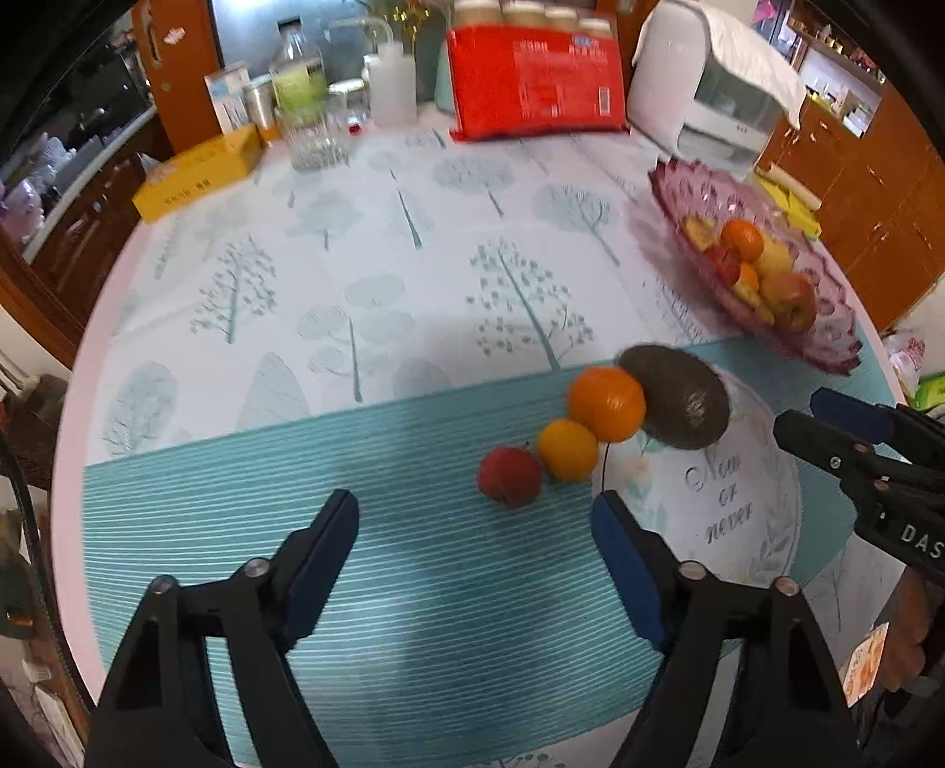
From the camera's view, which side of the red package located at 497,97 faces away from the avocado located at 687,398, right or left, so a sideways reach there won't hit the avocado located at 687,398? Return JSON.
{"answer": "left"}
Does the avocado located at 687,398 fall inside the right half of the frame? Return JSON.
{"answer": "yes"}
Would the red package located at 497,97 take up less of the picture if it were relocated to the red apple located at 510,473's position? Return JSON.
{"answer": "no"}
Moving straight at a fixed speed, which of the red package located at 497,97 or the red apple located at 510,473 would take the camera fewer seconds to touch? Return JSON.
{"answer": "the red apple"}
